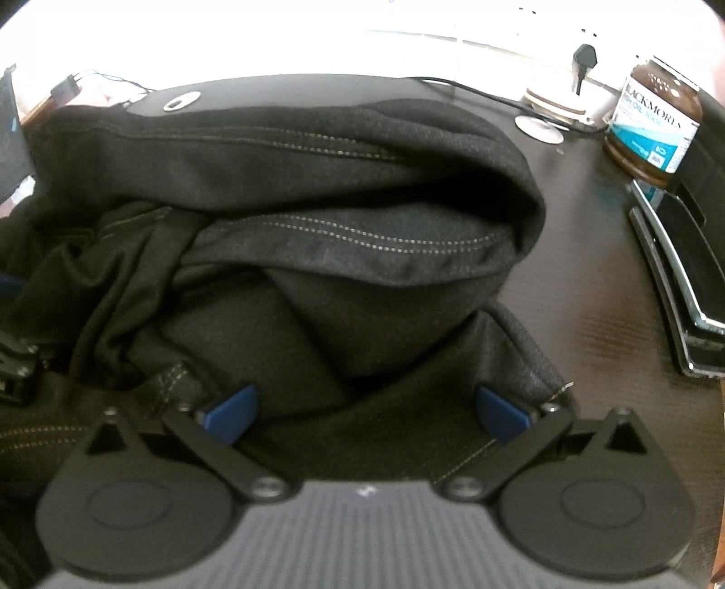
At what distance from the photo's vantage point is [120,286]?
0.131 meters

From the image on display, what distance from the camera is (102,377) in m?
0.126

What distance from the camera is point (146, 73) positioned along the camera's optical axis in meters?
0.372

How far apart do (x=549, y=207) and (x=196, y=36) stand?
0.520 metres

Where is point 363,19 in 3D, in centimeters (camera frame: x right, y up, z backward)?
(-0.4, 34.5, -30.3)

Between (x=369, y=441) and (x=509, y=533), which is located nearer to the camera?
(x=509, y=533)

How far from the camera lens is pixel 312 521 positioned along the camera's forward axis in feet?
0.154

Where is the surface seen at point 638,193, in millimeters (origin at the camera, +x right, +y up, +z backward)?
(225, 94, -204)

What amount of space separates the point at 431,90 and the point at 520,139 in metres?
0.117

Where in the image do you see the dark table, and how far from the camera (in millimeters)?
(589, 254), 186 millimeters

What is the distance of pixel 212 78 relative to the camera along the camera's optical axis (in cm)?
37.4

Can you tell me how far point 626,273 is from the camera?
0.586 ft

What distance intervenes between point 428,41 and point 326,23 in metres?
0.130

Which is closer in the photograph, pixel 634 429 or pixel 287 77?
pixel 634 429

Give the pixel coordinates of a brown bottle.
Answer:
(653,123)

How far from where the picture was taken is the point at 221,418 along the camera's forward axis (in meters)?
0.092

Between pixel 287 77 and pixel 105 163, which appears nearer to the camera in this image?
pixel 105 163

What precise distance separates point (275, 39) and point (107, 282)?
39.6cm

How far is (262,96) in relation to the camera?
0.302 metres
